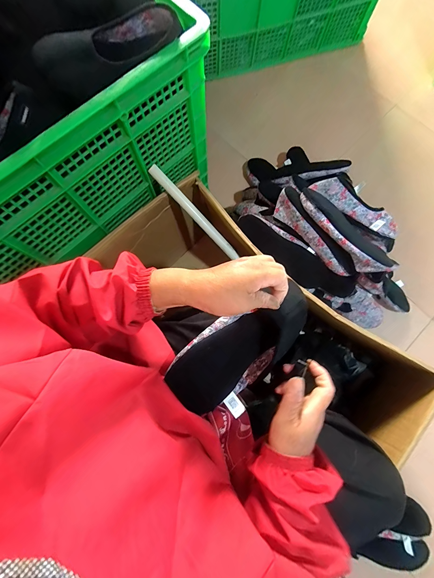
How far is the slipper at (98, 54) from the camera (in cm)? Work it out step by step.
Edges: (48, 85), (164, 5)
Real span across the view: about 22.6 cm
Span in the image = sqrt((164 - 48)^2 + (85 - 5)^2) = 141 px
Focal length: about 270 px
Depth = focal length * real span / span in the image = 270 * 22.6 / 141 = 43.3 cm
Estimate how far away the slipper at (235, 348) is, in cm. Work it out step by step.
Edges: (174, 395), (304, 297)
Real span across the view: about 24.4 cm
Span in the image = sqrt((304 - 174)^2 + (395 - 297)^2) = 163 px
Depth = focal length * real span / span in the image = 270 * 24.4 / 163 = 40.4 cm
